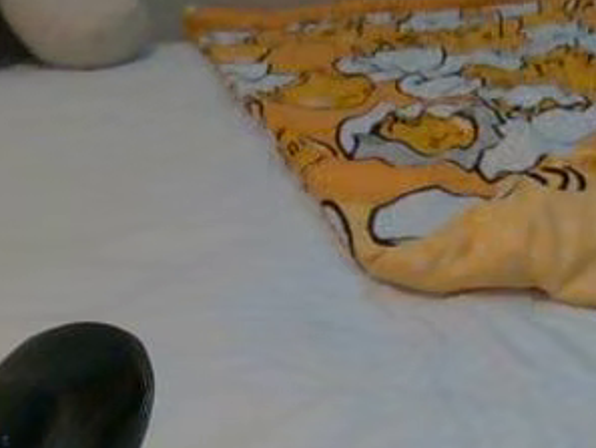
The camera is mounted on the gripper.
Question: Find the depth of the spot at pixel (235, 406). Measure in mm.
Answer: 452mm

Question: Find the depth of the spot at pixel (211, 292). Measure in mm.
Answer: 574mm

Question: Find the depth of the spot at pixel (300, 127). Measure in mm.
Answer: 857mm

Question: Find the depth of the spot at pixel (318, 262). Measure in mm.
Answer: 604mm

